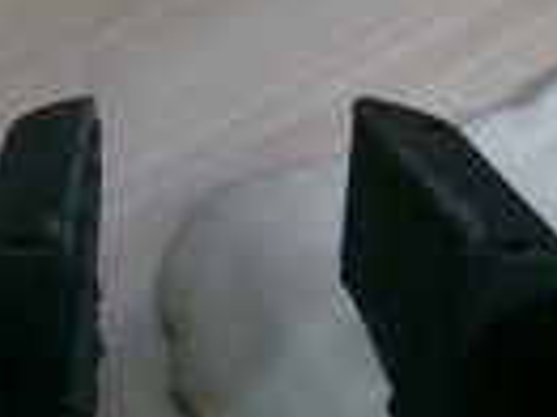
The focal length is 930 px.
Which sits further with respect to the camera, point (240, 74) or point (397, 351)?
point (240, 74)

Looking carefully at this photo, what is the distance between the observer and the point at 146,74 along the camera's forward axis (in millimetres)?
135

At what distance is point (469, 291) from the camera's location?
0.076m

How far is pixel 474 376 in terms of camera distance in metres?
0.079

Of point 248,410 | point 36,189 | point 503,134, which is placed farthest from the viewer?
point 503,134

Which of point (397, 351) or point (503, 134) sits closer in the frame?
point (397, 351)

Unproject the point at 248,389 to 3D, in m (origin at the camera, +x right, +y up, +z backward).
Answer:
(-0.004, -0.023, -0.122)

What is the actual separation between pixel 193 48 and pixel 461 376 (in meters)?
0.075

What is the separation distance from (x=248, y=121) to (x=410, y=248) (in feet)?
0.175

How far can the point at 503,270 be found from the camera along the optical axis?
0.075 metres

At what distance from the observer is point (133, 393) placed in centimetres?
11.9

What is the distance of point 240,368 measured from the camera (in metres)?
0.123

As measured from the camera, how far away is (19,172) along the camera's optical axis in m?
0.083

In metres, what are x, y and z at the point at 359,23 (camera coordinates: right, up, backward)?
(0.012, 0.029, -0.145)

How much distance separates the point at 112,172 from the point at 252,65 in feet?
0.090

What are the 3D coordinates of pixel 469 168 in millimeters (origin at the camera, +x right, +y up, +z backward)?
(17, 4, -87)

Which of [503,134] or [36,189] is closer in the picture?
[36,189]

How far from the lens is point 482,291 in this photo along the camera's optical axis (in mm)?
76

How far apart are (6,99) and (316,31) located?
4.8 centimetres

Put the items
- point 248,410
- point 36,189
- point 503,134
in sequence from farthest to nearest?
point 503,134 > point 248,410 > point 36,189

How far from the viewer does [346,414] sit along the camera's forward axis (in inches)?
4.84

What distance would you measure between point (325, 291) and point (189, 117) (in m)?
0.031

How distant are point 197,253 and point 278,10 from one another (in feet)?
0.137
